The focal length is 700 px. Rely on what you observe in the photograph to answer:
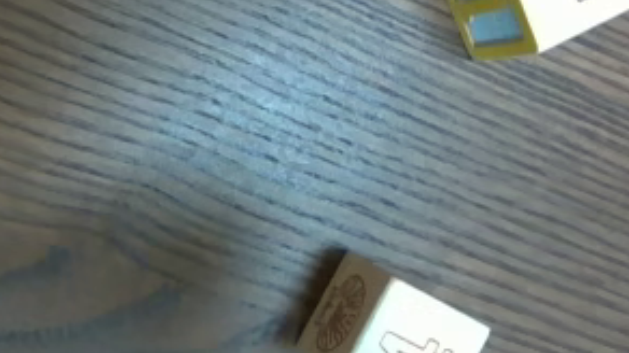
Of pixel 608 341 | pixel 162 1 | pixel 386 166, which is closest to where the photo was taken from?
pixel 162 1

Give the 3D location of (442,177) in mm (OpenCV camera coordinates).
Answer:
(34, 0, 204)

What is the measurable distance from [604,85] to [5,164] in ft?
0.553

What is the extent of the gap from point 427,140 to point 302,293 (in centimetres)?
5.4

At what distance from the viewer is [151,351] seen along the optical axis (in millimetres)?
183

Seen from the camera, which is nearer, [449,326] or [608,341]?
[449,326]

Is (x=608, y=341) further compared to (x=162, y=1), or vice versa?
(x=608, y=341)

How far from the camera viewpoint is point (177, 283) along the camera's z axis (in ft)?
0.600

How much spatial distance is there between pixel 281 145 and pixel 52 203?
0.062 meters

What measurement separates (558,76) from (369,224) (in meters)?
0.069

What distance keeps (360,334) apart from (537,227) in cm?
7.3

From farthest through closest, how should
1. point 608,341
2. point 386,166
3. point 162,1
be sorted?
1. point 608,341
2. point 386,166
3. point 162,1

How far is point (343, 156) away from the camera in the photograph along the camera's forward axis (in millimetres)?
194

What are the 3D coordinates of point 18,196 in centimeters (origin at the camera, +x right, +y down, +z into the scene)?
(-7.5, 0.5, 16.8)

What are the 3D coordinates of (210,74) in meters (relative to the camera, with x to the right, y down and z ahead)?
(-0.027, -0.027, 0.180)

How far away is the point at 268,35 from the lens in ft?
0.604

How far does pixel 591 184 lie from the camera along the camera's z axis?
0.219 metres

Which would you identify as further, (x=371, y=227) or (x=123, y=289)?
(x=371, y=227)

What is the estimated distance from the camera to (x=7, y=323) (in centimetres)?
17.0

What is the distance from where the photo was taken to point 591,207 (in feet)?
0.721

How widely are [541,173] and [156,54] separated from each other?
0.115 metres

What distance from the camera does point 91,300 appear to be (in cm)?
17.6

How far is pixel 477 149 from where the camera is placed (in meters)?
0.206
